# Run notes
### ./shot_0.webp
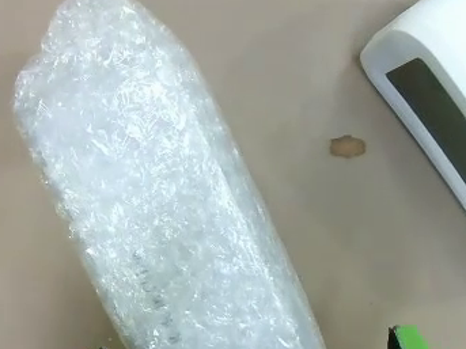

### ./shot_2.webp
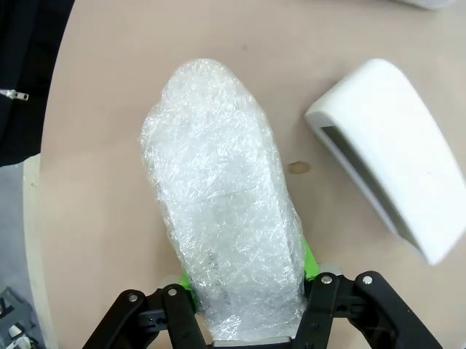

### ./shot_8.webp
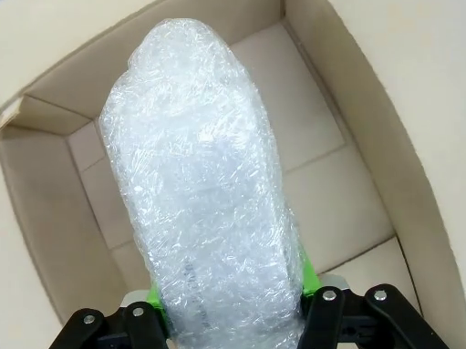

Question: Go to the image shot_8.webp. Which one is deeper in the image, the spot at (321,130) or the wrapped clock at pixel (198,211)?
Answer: The spot at (321,130), it's more distant.

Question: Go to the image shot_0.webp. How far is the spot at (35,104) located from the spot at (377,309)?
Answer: Estimated: 16.9 cm.

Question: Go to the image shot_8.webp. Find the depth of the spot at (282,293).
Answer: I'd estimate 10.7 cm.

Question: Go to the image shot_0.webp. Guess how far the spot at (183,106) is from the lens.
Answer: It's roughly 13.6 cm from the lens.

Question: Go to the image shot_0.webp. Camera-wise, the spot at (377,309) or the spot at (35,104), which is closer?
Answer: The spot at (35,104) is the nearer one.

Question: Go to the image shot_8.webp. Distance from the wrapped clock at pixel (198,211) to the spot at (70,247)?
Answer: They're about 19.6 cm apart.

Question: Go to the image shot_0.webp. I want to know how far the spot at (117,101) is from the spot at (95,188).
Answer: That's roughly 2.5 cm.

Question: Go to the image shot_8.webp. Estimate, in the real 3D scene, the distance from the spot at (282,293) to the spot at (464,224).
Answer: It comes to 13.1 cm.

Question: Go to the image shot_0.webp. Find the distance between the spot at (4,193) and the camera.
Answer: 21.5 cm or so.

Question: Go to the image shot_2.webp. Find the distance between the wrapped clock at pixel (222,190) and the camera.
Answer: Its depth is about 9.8 cm.

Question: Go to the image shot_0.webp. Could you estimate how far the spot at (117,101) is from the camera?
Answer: Around 13.4 cm.

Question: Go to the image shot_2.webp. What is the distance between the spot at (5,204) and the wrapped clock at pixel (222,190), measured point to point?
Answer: It comes to 202.7 cm.

